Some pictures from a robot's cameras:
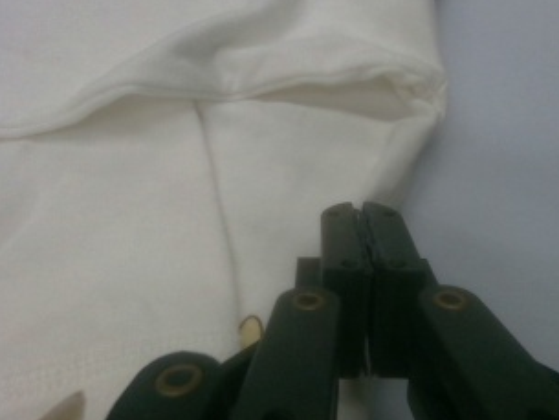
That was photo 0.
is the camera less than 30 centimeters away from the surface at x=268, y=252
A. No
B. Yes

B.

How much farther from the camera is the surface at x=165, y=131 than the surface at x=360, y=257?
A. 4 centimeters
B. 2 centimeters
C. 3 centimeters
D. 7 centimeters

D.

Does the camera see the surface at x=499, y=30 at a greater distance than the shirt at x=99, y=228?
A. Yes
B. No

A.

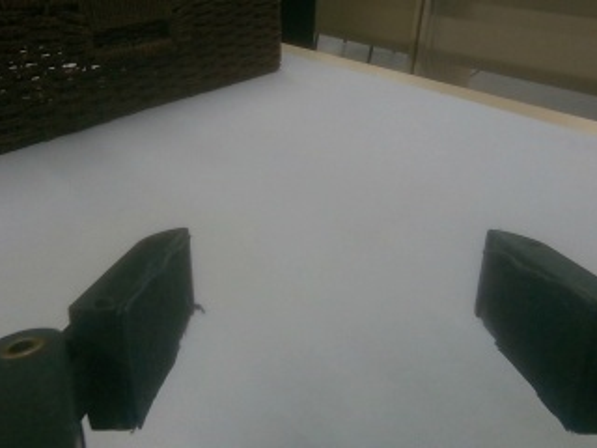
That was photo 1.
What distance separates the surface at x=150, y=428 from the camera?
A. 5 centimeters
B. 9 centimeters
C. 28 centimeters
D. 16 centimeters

D.

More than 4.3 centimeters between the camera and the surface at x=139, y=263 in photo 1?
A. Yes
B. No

A.

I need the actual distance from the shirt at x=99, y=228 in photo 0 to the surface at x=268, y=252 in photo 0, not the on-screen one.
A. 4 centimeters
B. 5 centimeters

B.

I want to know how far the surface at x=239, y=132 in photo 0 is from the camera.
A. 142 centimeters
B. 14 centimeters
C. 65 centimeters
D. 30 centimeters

B.

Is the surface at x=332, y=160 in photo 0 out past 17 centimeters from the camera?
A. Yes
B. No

B.

